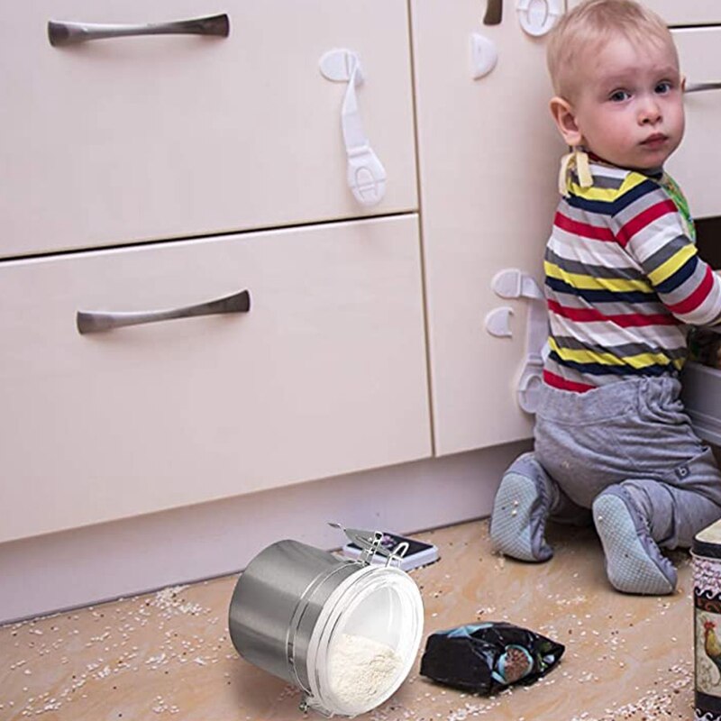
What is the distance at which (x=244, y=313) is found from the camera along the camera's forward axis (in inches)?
55.4

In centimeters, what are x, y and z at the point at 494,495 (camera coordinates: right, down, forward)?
(17, 17, 164)

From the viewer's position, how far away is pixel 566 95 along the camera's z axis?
1.46m

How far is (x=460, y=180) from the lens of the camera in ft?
4.90

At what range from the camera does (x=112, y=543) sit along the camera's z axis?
4.74ft

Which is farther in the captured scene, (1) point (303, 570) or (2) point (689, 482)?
(2) point (689, 482)

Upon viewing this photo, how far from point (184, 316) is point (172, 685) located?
14.9 inches

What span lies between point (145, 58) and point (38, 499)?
465mm

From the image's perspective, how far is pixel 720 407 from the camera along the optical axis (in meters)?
1.46

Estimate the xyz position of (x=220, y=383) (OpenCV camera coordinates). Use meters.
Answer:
(-0.15, 0.02, 1.42)

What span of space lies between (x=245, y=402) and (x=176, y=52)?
1.23ft

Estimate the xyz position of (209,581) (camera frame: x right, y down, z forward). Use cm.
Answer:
(-17, 25, 149)

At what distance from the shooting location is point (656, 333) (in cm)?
145

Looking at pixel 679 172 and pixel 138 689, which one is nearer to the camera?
pixel 138 689

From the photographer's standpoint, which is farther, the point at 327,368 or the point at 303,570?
the point at 327,368

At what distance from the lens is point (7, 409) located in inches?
52.2

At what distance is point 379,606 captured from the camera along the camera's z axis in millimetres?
1218

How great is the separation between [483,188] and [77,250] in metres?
0.47

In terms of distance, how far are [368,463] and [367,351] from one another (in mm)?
133

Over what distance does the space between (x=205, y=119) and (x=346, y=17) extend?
19cm

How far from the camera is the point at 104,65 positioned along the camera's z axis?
4.29ft
